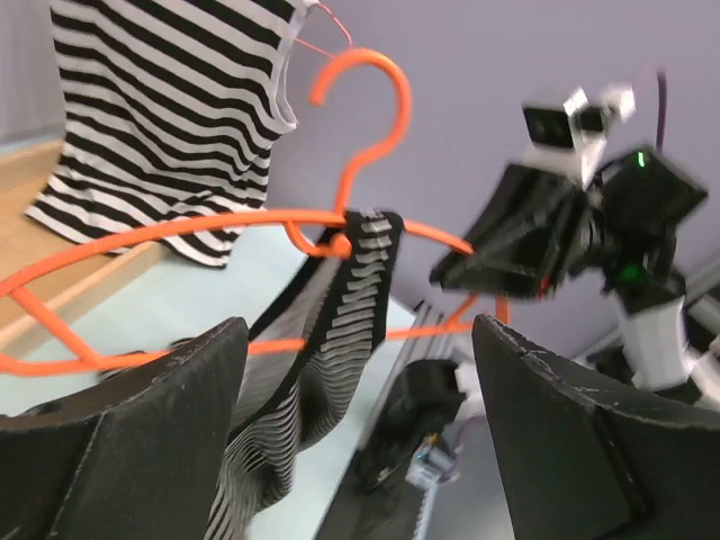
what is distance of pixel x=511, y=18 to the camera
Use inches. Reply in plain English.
That's 24.2 in.
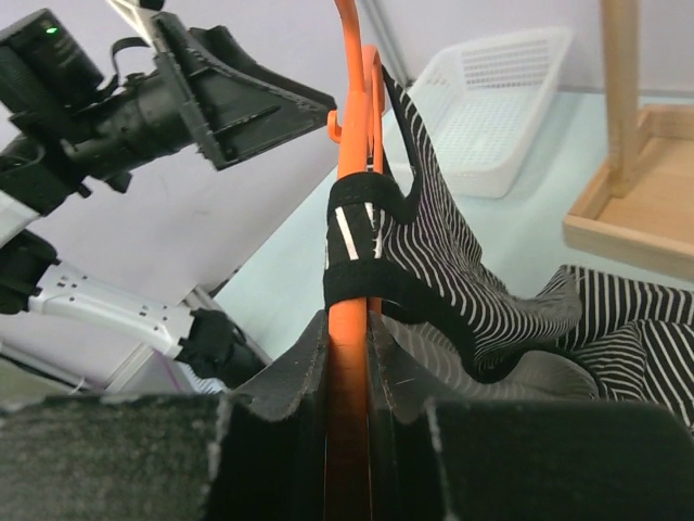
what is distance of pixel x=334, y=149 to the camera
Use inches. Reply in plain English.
That's 41.5 in.
